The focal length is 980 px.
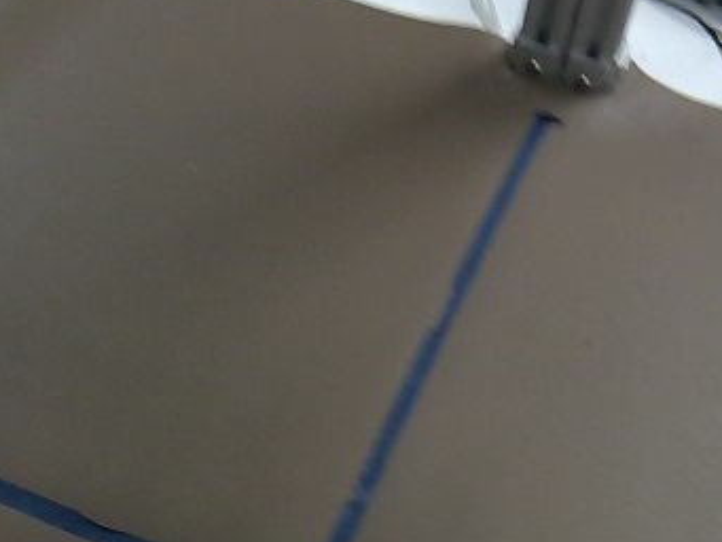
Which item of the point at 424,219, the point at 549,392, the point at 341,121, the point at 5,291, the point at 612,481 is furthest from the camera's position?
the point at 341,121

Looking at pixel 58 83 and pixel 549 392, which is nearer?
pixel 549 392

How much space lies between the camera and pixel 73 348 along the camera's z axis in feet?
1.599

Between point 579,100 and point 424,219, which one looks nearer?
point 424,219

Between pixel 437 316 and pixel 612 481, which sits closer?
pixel 612 481

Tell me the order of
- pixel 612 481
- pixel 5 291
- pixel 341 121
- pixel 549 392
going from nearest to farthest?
pixel 612 481
pixel 549 392
pixel 5 291
pixel 341 121

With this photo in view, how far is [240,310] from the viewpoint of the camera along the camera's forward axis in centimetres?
50.5

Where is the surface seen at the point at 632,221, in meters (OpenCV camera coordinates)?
(0.153, -0.028, 0.551)

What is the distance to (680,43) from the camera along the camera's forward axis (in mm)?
816

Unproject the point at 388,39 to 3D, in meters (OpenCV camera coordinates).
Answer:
(0.018, -0.150, 0.649)

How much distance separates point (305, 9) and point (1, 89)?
200 millimetres

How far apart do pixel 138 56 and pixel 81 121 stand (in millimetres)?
66

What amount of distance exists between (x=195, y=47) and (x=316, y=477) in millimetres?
315

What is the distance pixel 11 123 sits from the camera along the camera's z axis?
0.588m

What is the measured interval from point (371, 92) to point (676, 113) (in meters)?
0.190

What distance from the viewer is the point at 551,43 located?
1.965ft

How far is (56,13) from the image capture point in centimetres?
65.5

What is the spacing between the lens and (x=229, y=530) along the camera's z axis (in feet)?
1.399

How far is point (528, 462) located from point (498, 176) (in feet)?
0.614

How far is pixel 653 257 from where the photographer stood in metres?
0.534

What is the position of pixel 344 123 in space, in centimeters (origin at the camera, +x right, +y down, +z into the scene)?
(-1.0, -8.8, 59.6)

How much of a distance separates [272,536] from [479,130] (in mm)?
287

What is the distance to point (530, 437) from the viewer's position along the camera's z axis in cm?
45.9
